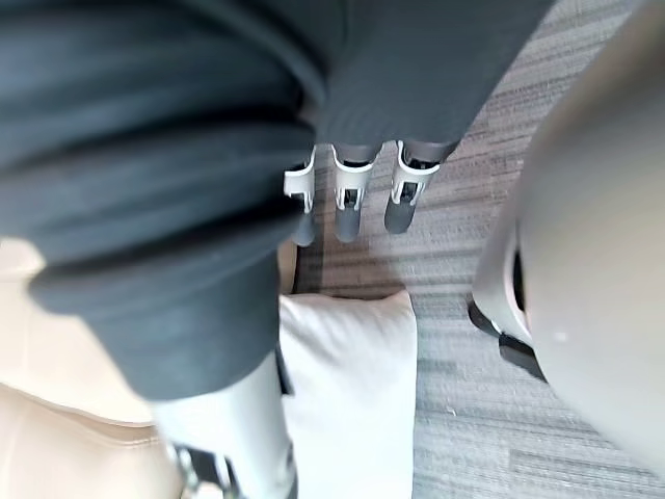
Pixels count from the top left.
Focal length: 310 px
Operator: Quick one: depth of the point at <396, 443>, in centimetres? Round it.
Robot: About 50 cm from the camera.
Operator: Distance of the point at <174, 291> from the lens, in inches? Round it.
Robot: Around 2 in.
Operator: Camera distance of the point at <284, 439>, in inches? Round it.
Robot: Somewhere near 3 in.
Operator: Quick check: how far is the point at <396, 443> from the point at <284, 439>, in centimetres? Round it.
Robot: Around 50 cm.
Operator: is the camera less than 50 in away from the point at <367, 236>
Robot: Yes
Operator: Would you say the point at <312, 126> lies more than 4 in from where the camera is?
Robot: No
